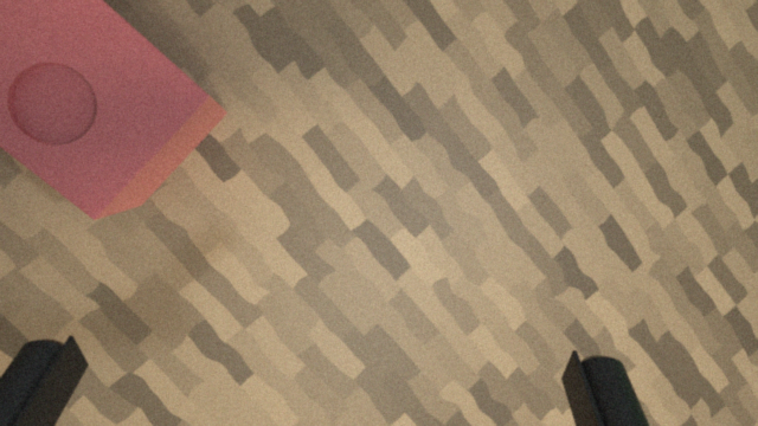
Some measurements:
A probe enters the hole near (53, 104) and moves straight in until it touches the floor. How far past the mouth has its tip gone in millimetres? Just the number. 5
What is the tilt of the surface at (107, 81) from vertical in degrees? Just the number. 90
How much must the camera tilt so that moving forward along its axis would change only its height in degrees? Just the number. 13
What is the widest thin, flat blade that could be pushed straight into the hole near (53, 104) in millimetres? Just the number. 29
